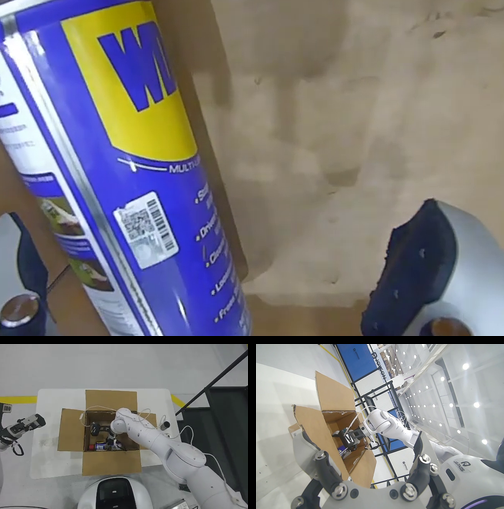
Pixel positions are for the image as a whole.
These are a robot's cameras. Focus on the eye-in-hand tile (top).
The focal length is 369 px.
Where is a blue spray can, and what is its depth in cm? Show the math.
Position in the image: (106, 166)
Opposite edges: (13, 163), (175, 83)
Size in the image = √((175 - 13)² + (163 - 83)²) = 181 px
Actual size ≈ 5.8 cm
Depth = focal length · actual size / size in the image = 369 · 5.8 / 181 = 11.8 cm
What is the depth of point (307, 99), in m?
0.143
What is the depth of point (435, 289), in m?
0.077
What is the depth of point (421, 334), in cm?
7.2
